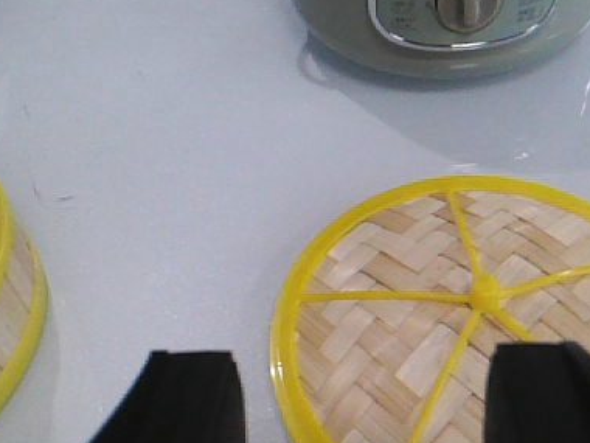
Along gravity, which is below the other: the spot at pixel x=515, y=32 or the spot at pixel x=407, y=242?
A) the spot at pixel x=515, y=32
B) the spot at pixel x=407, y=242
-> B
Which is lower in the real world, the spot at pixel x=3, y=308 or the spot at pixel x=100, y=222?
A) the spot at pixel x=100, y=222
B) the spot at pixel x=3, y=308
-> A
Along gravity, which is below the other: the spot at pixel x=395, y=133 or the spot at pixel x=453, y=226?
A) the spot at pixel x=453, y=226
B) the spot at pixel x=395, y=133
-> B
